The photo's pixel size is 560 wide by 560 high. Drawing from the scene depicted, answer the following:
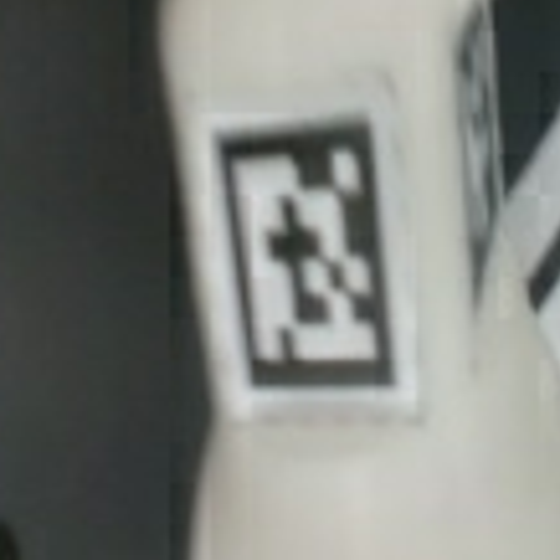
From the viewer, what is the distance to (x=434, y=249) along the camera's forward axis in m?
0.09

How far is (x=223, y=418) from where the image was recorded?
0.11 meters

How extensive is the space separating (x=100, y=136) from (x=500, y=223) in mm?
63

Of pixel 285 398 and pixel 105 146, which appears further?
pixel 105 146

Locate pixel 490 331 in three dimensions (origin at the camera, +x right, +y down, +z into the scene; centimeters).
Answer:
(2.7, 0.4, 10.2)

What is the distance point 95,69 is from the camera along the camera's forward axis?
5.04 inches

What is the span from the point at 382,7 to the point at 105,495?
8.3 cm

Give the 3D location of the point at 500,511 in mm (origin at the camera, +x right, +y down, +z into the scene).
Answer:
(28, 17, 104)

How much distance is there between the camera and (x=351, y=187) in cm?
9.4

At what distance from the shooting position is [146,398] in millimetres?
146

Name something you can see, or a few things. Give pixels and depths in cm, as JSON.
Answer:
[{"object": "bulb", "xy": [336, 290], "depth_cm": 9.7}]

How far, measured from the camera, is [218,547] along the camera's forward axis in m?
0.12

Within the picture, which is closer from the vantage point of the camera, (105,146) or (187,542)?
(105,146)

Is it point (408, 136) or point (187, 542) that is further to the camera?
point (187, 542)

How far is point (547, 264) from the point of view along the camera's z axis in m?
0.15

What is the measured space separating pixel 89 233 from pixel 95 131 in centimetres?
1.0

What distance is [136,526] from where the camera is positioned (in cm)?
15.4

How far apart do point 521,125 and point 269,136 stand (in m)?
0.07
